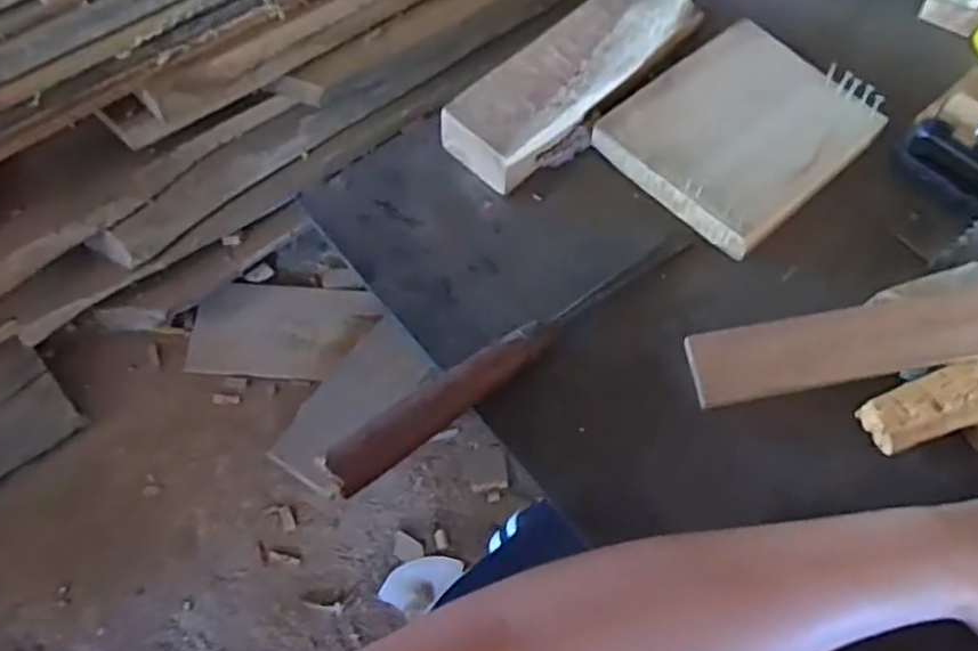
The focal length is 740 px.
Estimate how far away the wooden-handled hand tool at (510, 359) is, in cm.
47.0
